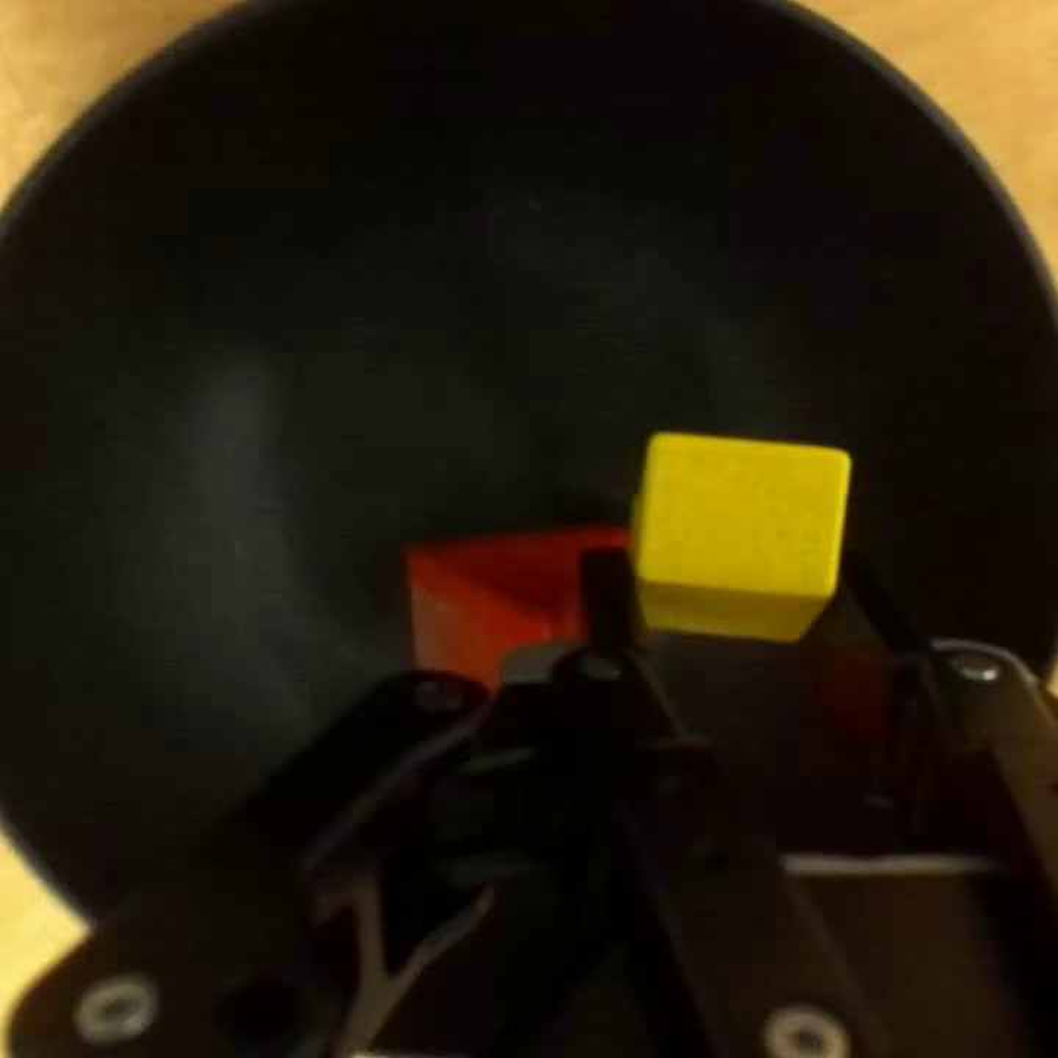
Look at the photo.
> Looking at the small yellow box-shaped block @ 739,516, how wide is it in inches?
1.2 in.
